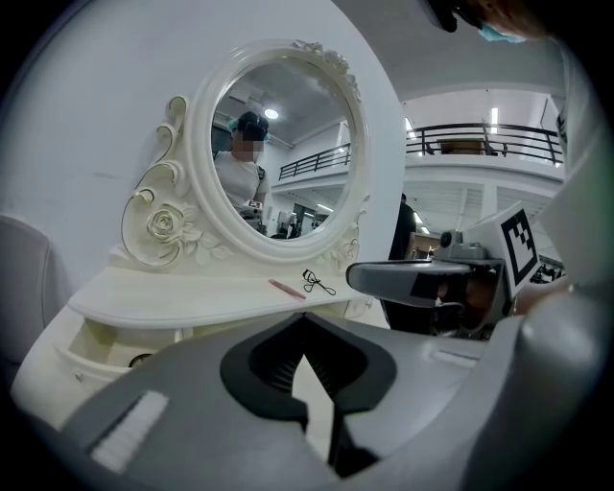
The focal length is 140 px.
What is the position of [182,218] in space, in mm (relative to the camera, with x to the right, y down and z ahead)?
(-210, -44, 203)

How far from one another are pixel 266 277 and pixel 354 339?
0.292m

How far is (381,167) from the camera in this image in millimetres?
568

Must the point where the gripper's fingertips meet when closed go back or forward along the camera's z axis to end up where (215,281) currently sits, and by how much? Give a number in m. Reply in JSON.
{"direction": "forward", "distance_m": 0.146}

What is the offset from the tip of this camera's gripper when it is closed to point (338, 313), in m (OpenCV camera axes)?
(0.093, 0.160, 0.303)

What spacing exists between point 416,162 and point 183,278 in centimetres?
347.0

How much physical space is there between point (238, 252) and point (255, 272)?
63 mm

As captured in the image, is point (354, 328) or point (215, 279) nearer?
point (354, 328)

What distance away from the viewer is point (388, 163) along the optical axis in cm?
61.8

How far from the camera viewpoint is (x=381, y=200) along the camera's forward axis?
622 mm

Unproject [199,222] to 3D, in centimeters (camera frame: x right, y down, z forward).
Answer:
(-19.4, -3.8, 22.9)

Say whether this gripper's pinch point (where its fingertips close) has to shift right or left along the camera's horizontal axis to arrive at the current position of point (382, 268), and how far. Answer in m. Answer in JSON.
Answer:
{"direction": "right", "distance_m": 0.048}

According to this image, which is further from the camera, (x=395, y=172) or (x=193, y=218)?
(x=395, y=172)

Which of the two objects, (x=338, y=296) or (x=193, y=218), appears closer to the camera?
(x=193, y=218)

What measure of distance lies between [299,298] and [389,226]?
0.740m

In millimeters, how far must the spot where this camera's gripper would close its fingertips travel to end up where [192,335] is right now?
213

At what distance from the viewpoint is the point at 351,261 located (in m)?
0.523

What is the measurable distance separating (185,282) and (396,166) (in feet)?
3.441

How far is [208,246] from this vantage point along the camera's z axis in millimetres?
247

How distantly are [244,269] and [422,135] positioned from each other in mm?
4010

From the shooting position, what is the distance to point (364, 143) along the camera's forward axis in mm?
440

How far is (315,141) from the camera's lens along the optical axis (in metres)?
4.538

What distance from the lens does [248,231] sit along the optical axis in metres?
0.276

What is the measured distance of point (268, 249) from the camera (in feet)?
1.022

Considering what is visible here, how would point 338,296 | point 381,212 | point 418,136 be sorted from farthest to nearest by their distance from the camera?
point 418,136 > point 381,212 > point 338,296

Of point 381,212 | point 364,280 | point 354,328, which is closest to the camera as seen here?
point 354,328

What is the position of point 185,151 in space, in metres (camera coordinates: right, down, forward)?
(-0.199, -0.155, 0.174)
